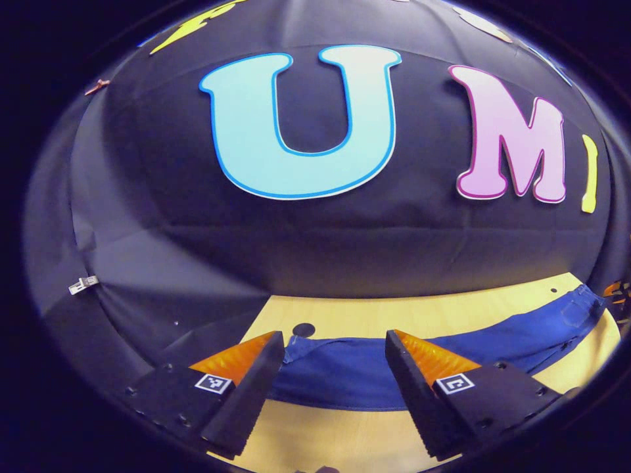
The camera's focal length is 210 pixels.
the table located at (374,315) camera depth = 48.3 cm
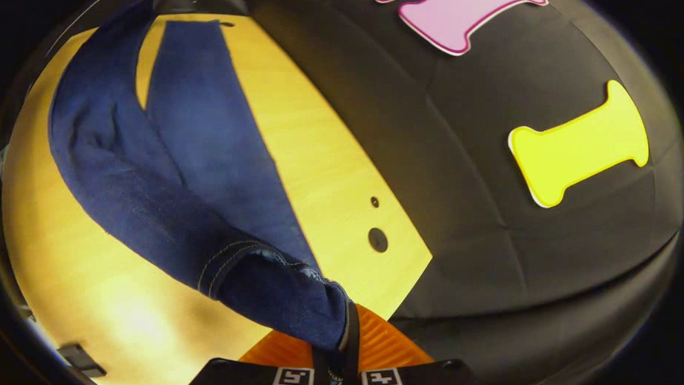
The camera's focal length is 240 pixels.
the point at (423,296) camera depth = 65.2 cm
